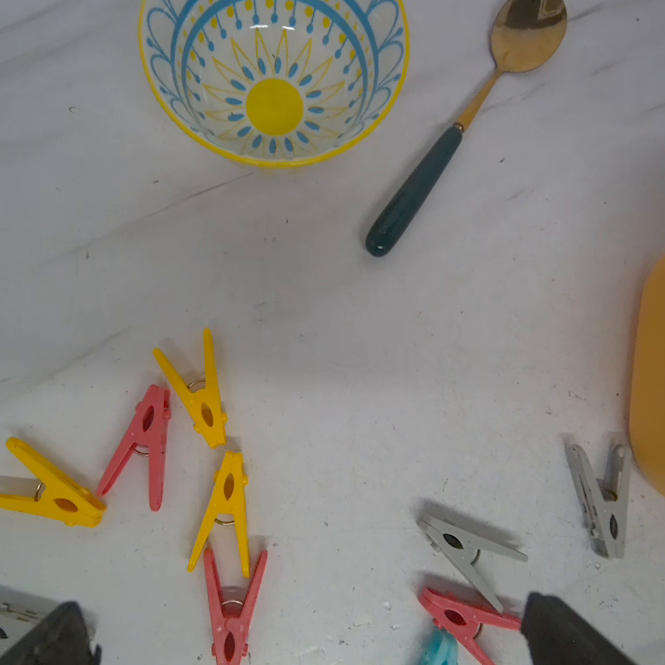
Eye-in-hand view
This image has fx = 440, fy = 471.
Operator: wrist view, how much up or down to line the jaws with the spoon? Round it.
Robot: 13 centimetres up
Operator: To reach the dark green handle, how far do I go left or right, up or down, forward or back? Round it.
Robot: 6 centimetres right, 5 centimetres up, 18 centimetres forward
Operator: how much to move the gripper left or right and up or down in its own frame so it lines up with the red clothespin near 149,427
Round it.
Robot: 7 centimetres left, 3 centimetres down
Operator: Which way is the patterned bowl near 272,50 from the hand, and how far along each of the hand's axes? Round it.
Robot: 1 centimetre left, 12 centimetres up, 22 centimetres forward
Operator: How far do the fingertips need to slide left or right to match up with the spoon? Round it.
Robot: 14 centimetres right
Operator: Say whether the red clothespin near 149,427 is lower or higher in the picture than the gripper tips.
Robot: higher
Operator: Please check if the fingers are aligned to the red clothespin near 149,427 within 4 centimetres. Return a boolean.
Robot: false
